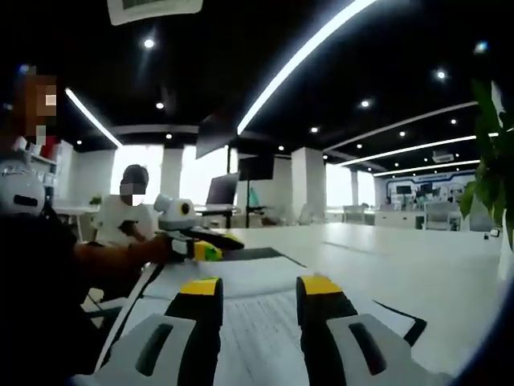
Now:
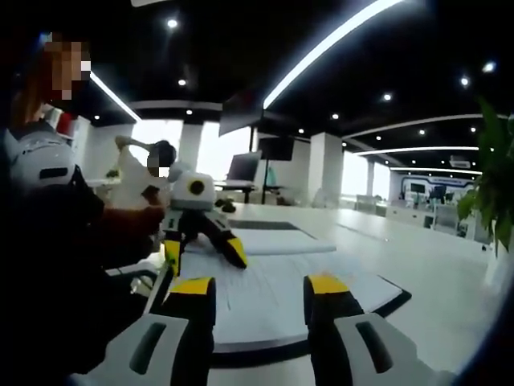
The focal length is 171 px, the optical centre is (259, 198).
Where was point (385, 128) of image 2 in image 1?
[365, 135]
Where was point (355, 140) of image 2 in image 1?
[336, 151]
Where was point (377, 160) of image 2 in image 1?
[360, 168]
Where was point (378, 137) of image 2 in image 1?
[359, 145]
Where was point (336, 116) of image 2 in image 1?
[315, 129]
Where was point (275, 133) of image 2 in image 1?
[254, 153]
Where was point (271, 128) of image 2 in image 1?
[250, 147]
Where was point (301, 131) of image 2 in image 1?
[281, 148]
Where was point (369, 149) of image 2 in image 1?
[351, 158]
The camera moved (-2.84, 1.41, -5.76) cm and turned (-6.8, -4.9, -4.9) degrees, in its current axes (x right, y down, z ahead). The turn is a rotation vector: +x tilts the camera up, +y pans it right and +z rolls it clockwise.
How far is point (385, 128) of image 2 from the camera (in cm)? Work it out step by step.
In image 1: (365, 135)
Lens distortion: too large to triangulate
Depth ~ 330.4 cm
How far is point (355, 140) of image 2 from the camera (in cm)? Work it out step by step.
In image 1: (336, 151)
Lens distortion: too large to triangulate
Depth ~ 482.7 cm
